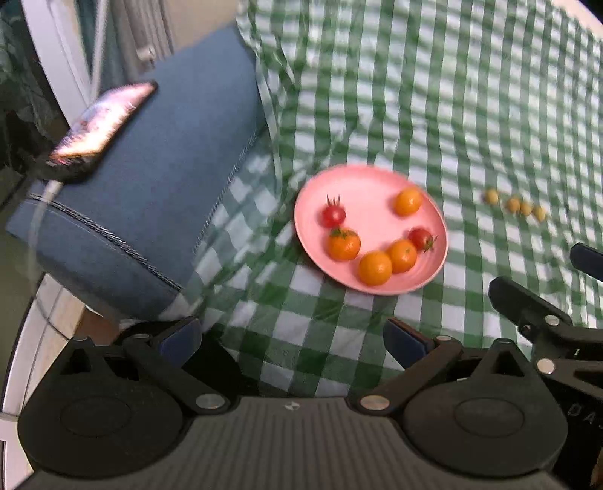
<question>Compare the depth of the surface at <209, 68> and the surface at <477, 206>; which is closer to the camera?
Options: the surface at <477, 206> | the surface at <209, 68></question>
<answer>the surface at <209, 68></answer>
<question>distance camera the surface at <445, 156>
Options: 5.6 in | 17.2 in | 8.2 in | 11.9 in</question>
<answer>17.2 in</answer>
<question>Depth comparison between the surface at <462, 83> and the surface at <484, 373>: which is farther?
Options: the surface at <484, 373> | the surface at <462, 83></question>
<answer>the surface at <462, 83></answer>
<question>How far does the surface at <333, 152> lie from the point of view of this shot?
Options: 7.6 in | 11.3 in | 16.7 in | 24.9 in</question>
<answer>16.7 in</answer>
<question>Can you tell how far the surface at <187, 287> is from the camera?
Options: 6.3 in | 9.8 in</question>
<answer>9.8 in</answer>
